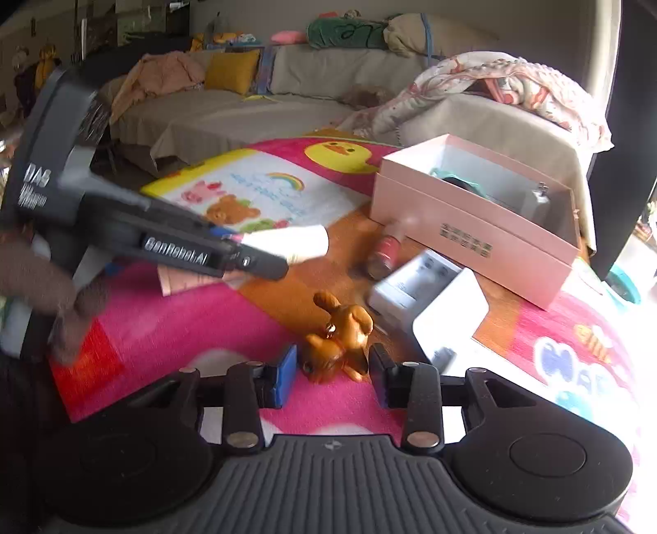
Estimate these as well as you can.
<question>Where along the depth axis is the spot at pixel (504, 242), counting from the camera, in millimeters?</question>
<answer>223 mm</answer>
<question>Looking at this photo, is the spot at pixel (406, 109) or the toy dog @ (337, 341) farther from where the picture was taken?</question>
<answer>the spot at pixel (406, 109)</answer>
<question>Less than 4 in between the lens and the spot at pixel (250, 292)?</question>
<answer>nope</answer>
